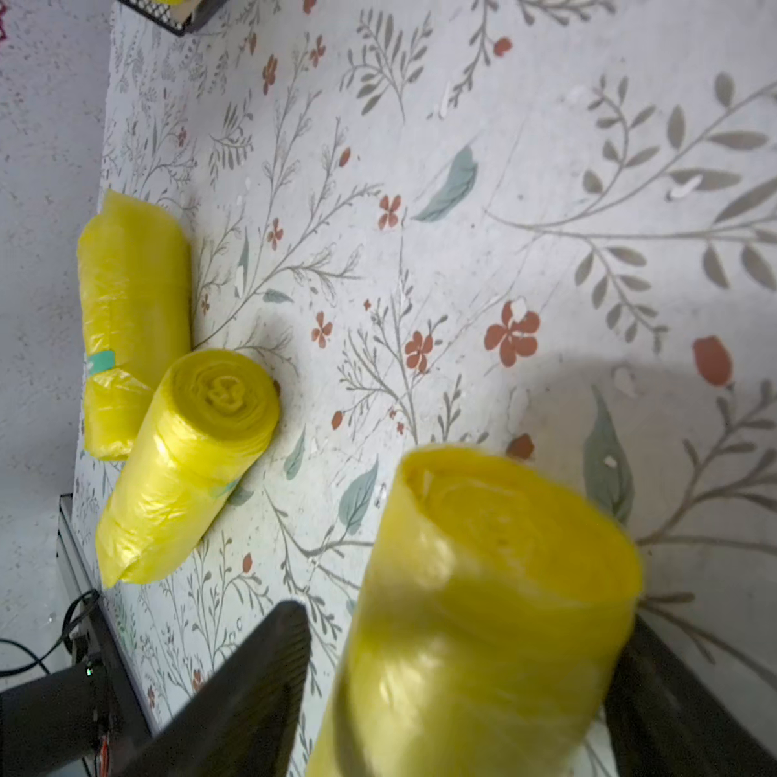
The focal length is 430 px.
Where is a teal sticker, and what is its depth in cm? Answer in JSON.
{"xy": [103, 360], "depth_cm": 23.3}
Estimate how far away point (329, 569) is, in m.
0.171
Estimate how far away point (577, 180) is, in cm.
10.8
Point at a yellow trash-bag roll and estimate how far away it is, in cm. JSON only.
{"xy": [509, 713], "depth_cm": 7.9}
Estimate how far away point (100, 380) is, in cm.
23.1
